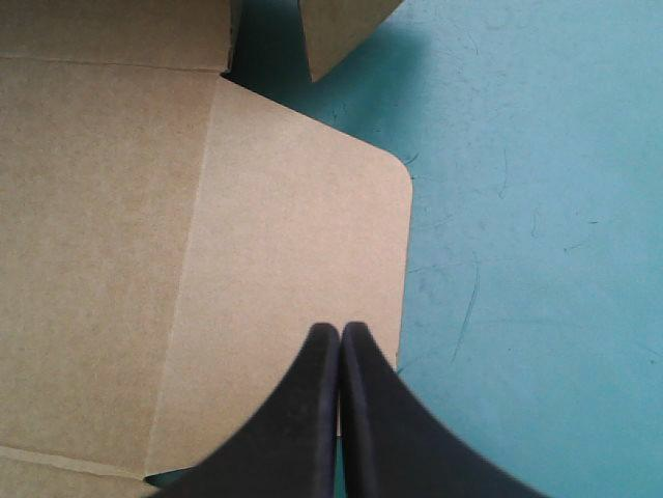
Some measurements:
From the viewpoint of this photo, the surface at x=379, y=79 is 26.9 centimetres away.
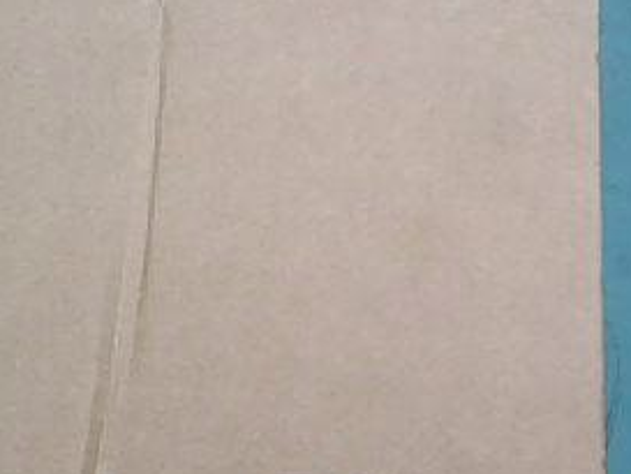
From the viewpoint of this photo, the surface at x=500, y=112 is 25.4 centimetres away.
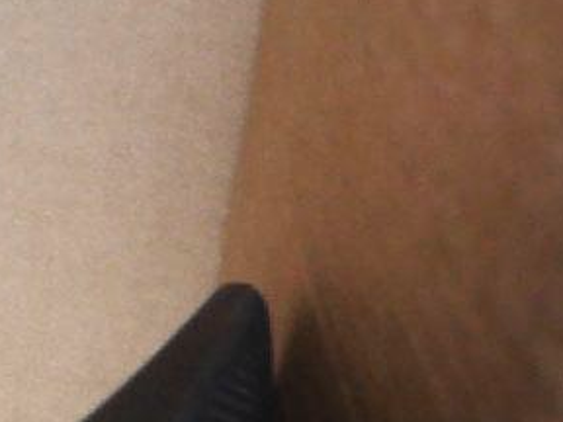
From the viewpoint of this photo, the surface at x=65, y=92 is 17.9 centimetres away.
